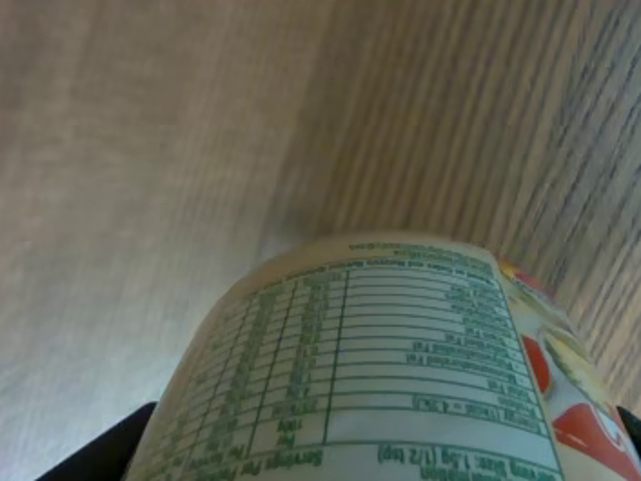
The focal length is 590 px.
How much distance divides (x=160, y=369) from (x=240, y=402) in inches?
3.60

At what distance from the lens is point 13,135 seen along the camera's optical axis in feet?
0.493

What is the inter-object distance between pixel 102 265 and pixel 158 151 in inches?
1.27

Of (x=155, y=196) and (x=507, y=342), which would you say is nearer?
(x=507, y=342)

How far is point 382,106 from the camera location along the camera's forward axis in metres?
0.135

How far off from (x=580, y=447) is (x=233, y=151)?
0.338 ft

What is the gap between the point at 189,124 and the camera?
14.2 cm

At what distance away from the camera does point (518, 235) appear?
0.136m

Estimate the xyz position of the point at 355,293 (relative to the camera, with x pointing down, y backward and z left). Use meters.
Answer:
(0.007, -0.080, -0.005)

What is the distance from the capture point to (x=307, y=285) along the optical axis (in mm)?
84

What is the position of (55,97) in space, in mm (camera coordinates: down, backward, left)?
(-34, -147, 63)

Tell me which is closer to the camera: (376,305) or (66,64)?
(376,305)

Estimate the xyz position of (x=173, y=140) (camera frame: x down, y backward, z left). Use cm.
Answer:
(-2.4, -14.3, 3.4)

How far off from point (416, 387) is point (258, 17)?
0.330 feet

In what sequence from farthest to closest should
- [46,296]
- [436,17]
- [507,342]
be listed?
[46,296] → [436,17] → [507,342]

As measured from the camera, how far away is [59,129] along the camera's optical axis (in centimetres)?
14.8

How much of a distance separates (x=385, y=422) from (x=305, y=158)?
0.289 feet

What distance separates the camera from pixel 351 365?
6.8cm

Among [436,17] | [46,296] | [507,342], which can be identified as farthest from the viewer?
[46,296]

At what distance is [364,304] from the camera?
3.04 inches

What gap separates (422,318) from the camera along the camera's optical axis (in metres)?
0.074

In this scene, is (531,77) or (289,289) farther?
(531,77)
